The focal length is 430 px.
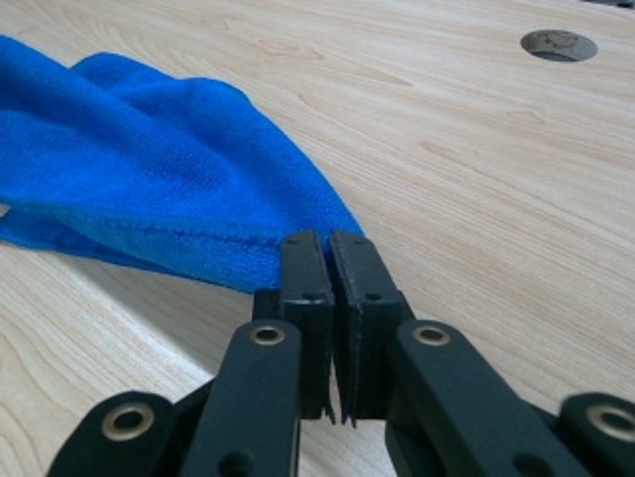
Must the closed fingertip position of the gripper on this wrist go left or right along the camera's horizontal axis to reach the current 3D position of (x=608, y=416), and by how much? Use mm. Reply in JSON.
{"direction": "right", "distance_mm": 37}

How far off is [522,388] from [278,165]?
0.13 m

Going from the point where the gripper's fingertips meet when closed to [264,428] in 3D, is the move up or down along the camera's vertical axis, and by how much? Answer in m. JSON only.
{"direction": "down", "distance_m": 0.016}

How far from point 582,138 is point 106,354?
0.888ft

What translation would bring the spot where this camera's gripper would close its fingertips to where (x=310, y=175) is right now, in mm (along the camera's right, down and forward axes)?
(-4, -34, 80)

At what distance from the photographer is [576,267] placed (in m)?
0.20

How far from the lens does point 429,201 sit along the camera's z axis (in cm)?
22.4

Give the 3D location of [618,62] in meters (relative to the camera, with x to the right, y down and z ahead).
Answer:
(0.203, -0.119, 0.306)

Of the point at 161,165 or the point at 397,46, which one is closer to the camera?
the point at 161,165

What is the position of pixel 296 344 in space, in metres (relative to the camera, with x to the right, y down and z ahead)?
(-0.003, 0.017, 0.068)

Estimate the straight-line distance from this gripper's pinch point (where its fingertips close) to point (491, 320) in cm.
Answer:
10.0

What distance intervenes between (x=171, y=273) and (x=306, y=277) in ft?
0.42

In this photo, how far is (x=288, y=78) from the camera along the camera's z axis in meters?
0.30

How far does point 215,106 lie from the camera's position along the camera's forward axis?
0.22 meters

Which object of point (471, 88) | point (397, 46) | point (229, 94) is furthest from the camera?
point (397, 46)

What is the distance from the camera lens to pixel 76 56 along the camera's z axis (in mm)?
339

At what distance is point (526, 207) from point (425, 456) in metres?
0.18

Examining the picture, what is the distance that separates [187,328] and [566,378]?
0.480ft

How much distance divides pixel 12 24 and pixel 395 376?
0.49 meters

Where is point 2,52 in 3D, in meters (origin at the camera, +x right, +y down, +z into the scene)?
(-0.188, -0.111, 0.243)

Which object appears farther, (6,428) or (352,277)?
(6,428)

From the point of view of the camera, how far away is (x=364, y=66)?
312 mm

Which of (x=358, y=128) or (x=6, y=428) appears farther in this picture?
(x=358, y=128)

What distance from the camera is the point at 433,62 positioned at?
313 millimetres

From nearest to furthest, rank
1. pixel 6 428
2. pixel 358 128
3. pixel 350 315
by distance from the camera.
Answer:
pixel 350 315
pixel 6 428
pixel 358 128

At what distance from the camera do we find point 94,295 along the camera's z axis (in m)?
0.19

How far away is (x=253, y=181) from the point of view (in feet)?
0.67
